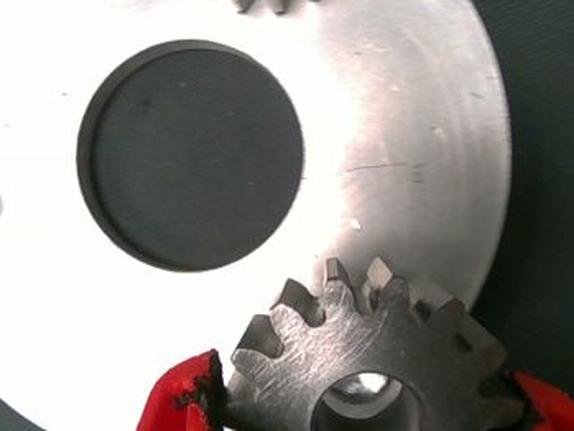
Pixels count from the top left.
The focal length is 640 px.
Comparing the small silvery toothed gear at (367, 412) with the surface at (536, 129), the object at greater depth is the surface at (536, 129).
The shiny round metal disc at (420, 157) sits 13.2 centimetres from the camera.
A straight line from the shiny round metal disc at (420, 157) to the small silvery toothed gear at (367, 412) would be 5.8 centimetres long.
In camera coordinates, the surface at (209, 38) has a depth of 13.6 centimetres.
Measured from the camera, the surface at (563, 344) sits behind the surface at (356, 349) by 5.2 centimetres.
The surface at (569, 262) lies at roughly 13.5 centimetres from the camera.
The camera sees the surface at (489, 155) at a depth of 13.1 centimetres.
